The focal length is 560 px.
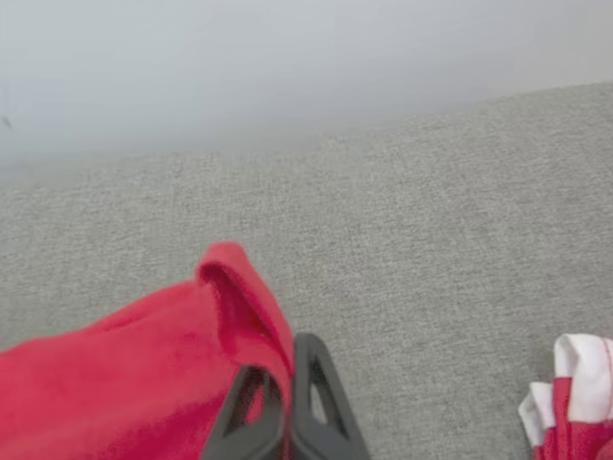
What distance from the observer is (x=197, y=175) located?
259mm

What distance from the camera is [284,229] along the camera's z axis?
230 mm

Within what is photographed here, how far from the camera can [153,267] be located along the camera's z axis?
0.722 ft

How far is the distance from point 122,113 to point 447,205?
30.0 centimetres

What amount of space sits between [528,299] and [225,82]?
0.996 feet

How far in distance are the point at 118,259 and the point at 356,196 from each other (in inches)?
3.98

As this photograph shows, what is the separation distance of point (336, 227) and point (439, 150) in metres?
0.068

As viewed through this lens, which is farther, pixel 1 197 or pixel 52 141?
pixel 52 141

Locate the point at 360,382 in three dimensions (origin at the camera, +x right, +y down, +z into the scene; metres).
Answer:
(0.018, 0.050, 0.182)

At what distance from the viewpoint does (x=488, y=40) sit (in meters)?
0.439

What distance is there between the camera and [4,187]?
0.266 metres

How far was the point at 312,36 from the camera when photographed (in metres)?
0.414

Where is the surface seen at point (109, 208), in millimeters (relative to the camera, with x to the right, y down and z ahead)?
(-87, -9, 248)

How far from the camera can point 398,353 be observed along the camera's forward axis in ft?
0.620

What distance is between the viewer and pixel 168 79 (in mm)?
425

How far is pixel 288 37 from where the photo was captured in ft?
1.354

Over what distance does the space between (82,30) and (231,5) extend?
0.102 m

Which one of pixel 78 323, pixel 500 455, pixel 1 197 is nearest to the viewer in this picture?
pixel 500 455

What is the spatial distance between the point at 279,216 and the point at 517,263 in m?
0.094

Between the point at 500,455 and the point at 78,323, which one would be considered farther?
the point at 78,323

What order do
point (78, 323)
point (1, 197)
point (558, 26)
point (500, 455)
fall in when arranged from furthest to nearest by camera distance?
point (558, 26) > point (1, 197) > point (78, 323) > point (500, 455)

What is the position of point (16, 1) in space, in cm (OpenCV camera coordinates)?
(-18.5, -14.5, 36.4)

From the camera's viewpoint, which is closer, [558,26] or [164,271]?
[164,271]
